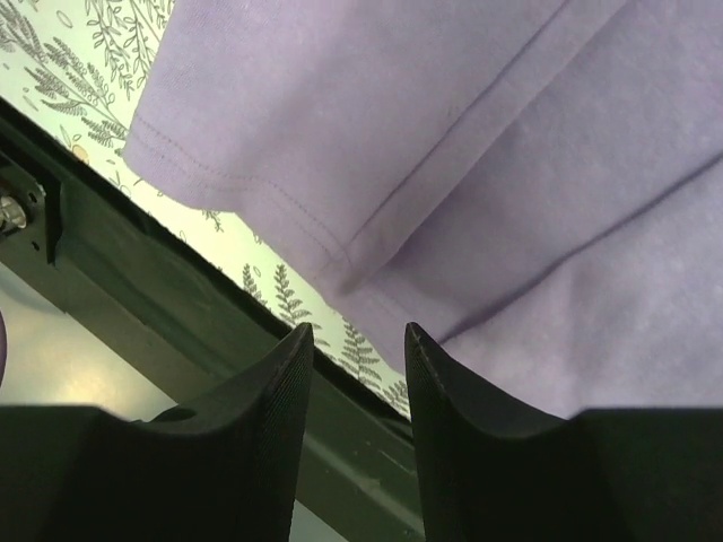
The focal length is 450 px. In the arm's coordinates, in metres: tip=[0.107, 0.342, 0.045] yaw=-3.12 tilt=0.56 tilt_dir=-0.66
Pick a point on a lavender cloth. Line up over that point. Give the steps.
Lavender cloth: at (488, 172)
Spot straight below the gripper: (393, 289)
Gap right in the picture ≈ 0.030 m
Gap up in the picture ≈ 0.051 m
Picture right, in the arm's axes = (cos(yaw), sin(yaw)) = (cos(-3.12), sin(-3.12)) = (-1.000, -0.022)
Picture up, in the arm's axes = (-sin(yaw), cos(yaw)) = (0.022, -1.000)
Move = gap right · picture right + gap up · picture up = 0.030 · (-1.000, -0.022) + 0.051 · (0.022, -1.000) = (-0.029, -0.052) m
Target = tip + move = (0.107, 0.342) + (-0.029, -0.052) = (0.078, 0.290) m
Distance to move = √((-0.029)² + (-0.052)²) = 0.060 m
Lined up before the move (within 0.02 m)? 0.060 ≥ 0.02, so no
